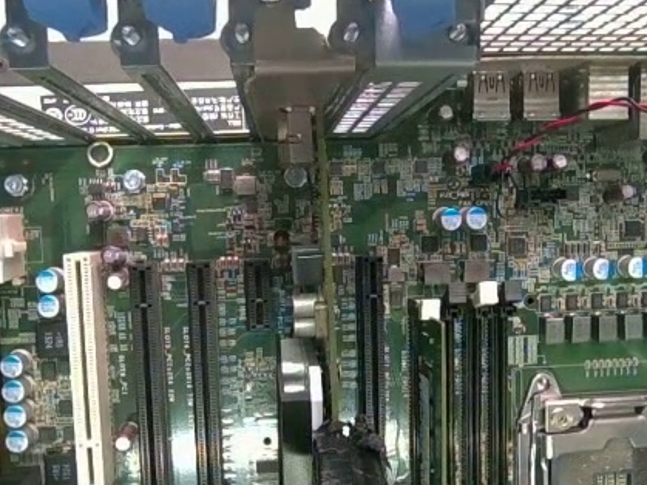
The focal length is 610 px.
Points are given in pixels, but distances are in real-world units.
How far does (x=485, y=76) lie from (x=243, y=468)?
0.548ft

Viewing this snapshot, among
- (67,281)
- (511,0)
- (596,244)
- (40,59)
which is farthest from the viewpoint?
(596,244)

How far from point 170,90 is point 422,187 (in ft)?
0.38

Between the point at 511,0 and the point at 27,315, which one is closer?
the point at 511,0

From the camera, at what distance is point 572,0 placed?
143 mm

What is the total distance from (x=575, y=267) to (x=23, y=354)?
204 mm

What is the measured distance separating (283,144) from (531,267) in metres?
0.11

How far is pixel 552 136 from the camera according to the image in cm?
22.8

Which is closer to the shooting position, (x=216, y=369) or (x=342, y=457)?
(x=342, y=457)

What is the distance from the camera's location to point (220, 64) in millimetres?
123

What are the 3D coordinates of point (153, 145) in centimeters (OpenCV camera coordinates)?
(-6.1, -3.5, 22.0)

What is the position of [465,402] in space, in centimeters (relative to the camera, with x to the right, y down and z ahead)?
(5.4, 6.1, 22.9)

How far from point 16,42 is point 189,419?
0.15 meters

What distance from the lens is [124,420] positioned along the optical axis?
22.1 centimetres

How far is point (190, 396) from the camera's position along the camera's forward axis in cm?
22.4

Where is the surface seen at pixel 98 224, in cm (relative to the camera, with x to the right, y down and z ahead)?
(-8.2, -0.6, 21.9)

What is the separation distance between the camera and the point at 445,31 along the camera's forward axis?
0.381ft

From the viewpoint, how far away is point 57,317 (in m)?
0.22

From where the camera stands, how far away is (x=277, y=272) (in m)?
0.22

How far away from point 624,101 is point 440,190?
70 millimetres

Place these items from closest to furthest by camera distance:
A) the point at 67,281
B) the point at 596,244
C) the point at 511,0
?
the point at 511,0 → the point at 67,281 → the point at 596,244

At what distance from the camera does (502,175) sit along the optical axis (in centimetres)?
21.6
